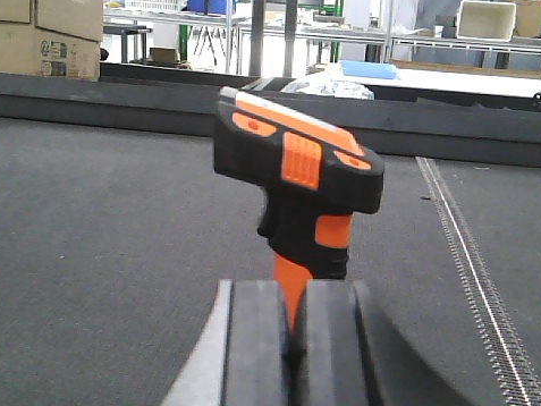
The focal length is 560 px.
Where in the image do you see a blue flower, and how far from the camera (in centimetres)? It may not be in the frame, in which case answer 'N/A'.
N/A

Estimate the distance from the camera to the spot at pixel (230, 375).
8.8 cm

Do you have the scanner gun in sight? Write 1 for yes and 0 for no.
1

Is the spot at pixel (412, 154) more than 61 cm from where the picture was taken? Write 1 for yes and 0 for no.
1

